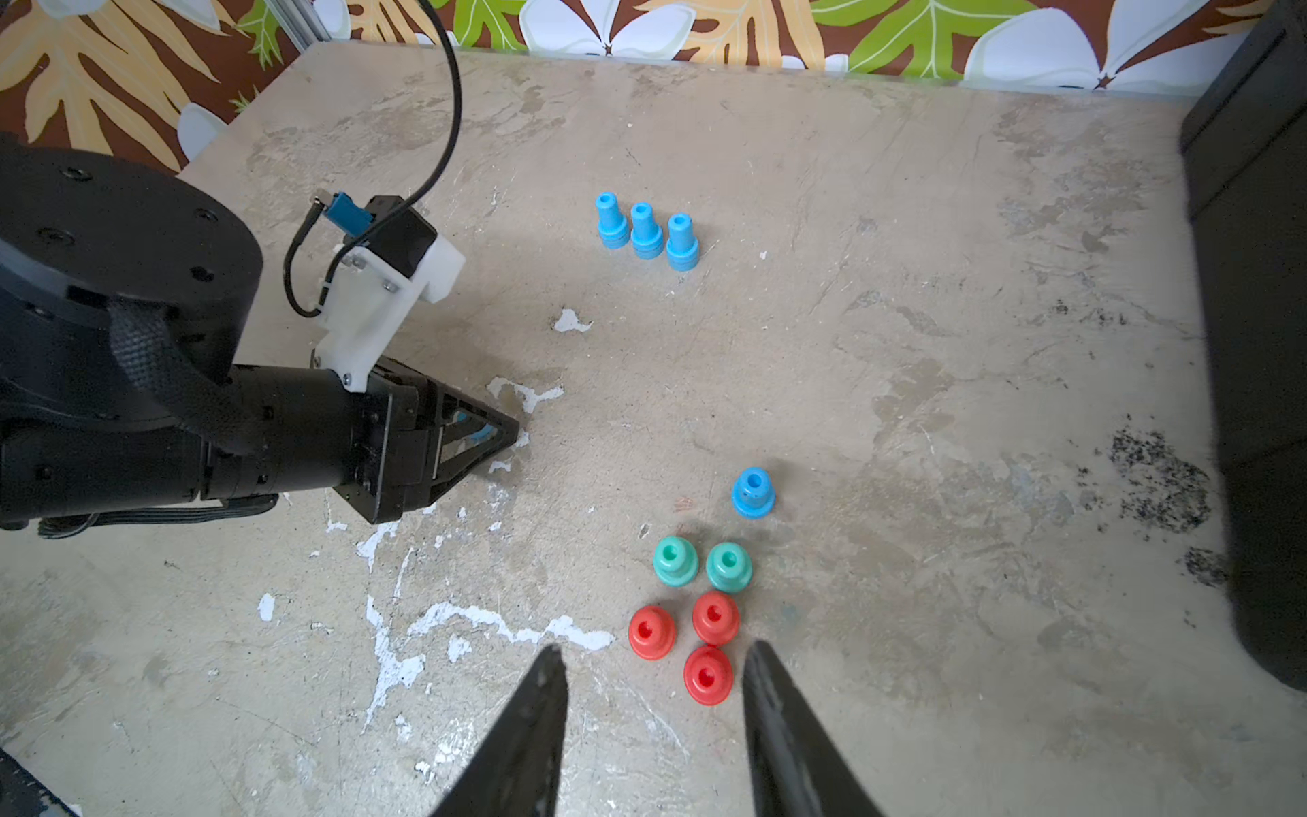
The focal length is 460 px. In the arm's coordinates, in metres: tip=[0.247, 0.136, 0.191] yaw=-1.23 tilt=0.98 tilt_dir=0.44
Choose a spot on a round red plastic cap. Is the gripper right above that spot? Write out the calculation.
Round red plastic cap: at (710, 676)
Going straight down, the gripper lands at: (696, 675)
Offset right in the image ≈ 0.006 m
Offset up in the image ≈ 0.000 m
Image right, in the arm's axes = (cos(yaw), sin(yaw)) = (cos(-1.23), sin(-1.23)) = (0.334, -0.942)
Image up, in the arm's axes = (-sin(yaw), cos(yaw)) = (0.942, 0.334)
Move = offset right × image right + offset up × image up = 0.006 × (0.334, -0.942) + 0.000 × (0.942, 0.334) = (0.002, -0.006) m
Target = tip + move = (0.247, 0.136) + (0.002, -0.006) = (0.249, 0.130) m
Distance to move = √(0.002² + (-0.006)²) = 0.006 m
Lined up (within 0.02 m)? 0.006 < 0.02, so yes
